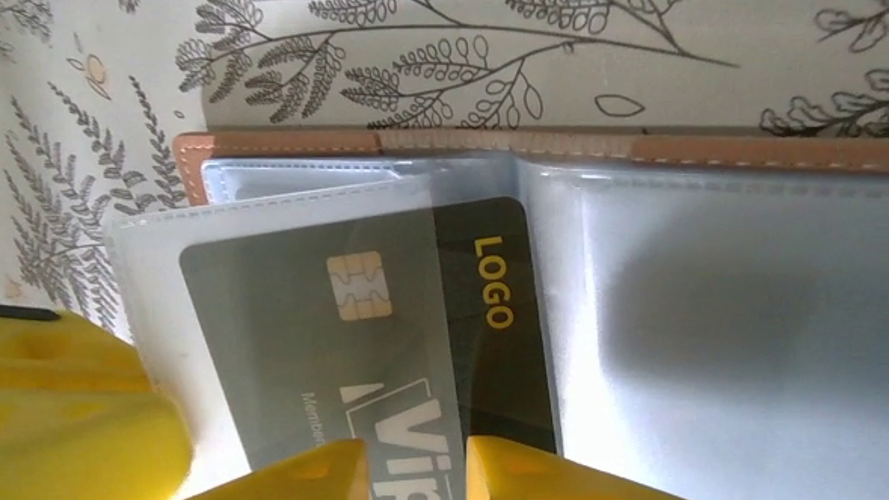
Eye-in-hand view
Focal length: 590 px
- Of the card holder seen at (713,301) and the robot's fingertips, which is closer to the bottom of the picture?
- The robot's fingertips are nearer the bottom of the picture than the card holder seen at (713,301).
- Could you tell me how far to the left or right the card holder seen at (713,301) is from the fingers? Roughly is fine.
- About 4 centimetres to the right, I think.
